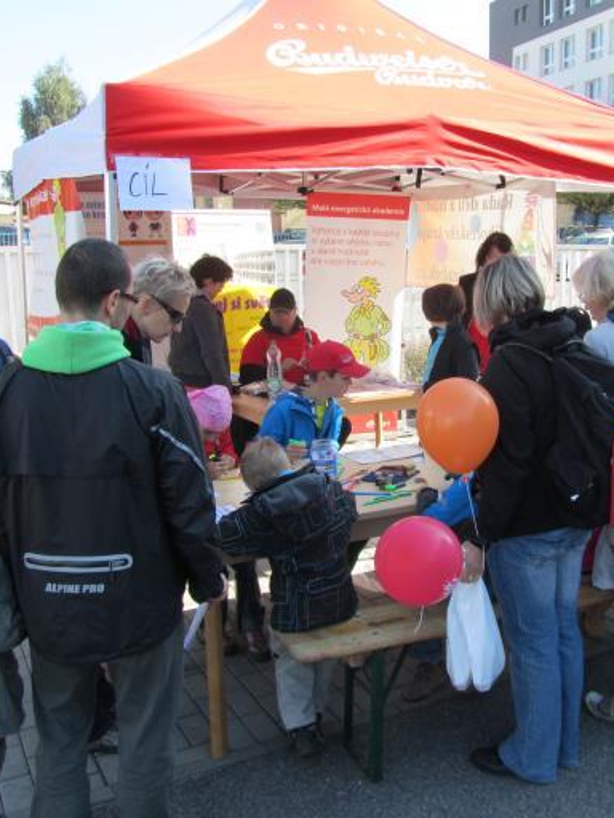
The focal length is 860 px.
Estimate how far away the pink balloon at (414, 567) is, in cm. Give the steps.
Edge pixels: (419, 515), (419, 609)
Real size ≈ 28.8 cm
Size in pixels = 609 − 515 = 94 px
Distance = focal length × real size ÷ size in pixels = 860 × 28.8 ÷ 94 = 263.5 cm
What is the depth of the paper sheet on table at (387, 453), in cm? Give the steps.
Edge pixels: (344, 460), (420, 448)
Real size ≈ 37.8 cm
Size in pixels = √((420 − 344)² + (460 − 448)²) = 77 px
Distance = focal length × real size ÷ size in pixels = 860 × 37.8 ÷ 77 = 422.2 cm
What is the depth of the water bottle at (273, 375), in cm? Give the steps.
Edge pixels: (273, 341), (274, 400)
Real size ≈ 37.0 cm
Size in pixels = √((274 − 273)² + (400 − 341)²) = 59 px
Distance = focal length × real size ÷ size in pixels = 860 × 37.0 ÷ 59 = 539.3 cm
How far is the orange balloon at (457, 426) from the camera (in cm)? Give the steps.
Edge pixels: (457, 377), (457, 475)
Real size ≈ 29.1 cm
Size in pixels = 475 − 377 = 98 px
Distance = focal length × real size ÷ size in pixels = 860 × 29.1 ÷ 98 = 255.4 cm
